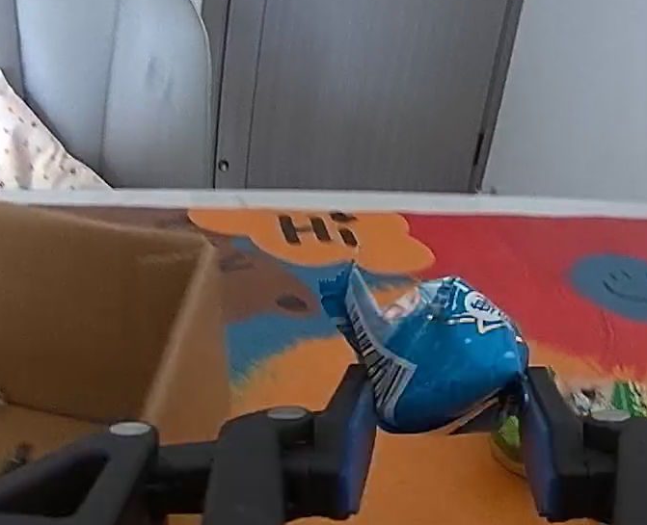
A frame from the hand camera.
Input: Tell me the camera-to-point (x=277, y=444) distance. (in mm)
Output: 99 millimetres
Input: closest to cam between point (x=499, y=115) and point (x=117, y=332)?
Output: point (x=117, y=332)
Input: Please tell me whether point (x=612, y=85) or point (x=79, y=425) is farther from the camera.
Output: point (x=612, y=85)
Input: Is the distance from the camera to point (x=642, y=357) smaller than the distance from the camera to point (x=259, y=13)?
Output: yes
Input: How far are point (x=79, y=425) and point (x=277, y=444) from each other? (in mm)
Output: 225 millimetres
